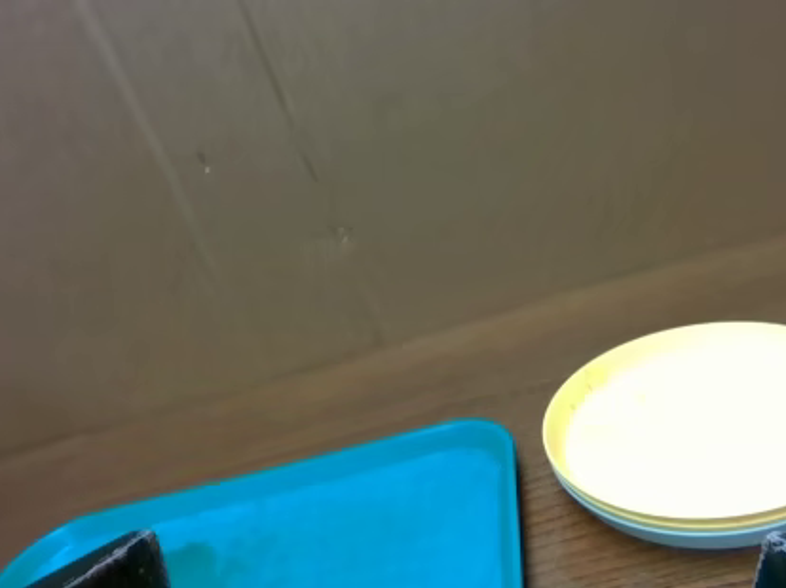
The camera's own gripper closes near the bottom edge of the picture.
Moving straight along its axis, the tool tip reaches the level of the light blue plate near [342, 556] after 21.7 cm.
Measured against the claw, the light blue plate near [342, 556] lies left.
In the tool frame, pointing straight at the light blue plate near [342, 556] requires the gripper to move down.
